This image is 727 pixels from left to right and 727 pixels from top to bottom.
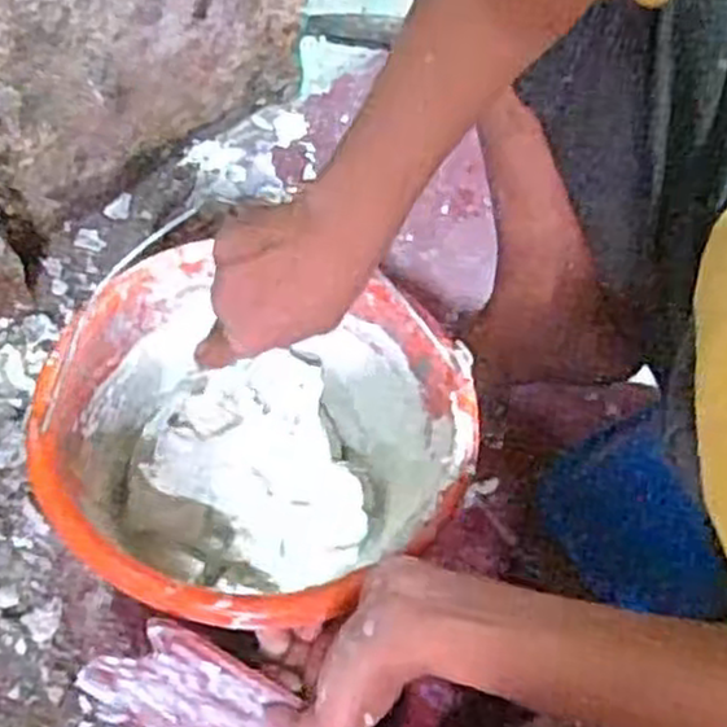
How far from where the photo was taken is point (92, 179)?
2.331ft

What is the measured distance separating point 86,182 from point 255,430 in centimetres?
23.8

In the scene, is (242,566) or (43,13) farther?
(242,566)

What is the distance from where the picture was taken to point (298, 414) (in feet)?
2.083

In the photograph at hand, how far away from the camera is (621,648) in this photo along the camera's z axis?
1.351 feet

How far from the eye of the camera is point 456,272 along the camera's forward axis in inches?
31.02

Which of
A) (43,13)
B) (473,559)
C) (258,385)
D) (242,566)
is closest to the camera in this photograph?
(43,13)

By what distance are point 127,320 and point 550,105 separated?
28.1cm

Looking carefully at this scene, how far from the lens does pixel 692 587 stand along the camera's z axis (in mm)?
699

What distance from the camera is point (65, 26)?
54.7 cm

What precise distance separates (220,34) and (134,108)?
0.082 meters

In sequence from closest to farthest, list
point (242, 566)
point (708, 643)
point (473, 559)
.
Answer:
point (708, 643)
point (242, 566)
point (473, 559)

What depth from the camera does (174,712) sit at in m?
0.550

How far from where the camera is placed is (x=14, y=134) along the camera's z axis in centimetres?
60.0

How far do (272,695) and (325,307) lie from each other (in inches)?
7.75

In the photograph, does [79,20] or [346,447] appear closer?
[79,20]

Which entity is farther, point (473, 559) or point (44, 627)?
point (473, 559)

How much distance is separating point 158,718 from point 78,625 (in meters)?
0.117

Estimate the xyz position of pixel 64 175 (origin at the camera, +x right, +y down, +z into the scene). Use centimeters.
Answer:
(-21.8, -13.7, 67.8)

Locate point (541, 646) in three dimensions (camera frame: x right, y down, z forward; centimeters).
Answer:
(7.5, 12.0, 42.7)

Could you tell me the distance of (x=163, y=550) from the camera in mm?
600

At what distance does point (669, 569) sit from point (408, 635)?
1.062 ft

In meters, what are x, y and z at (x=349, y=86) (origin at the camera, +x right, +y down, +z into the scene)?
(-0.013, -0.248, 0.839)
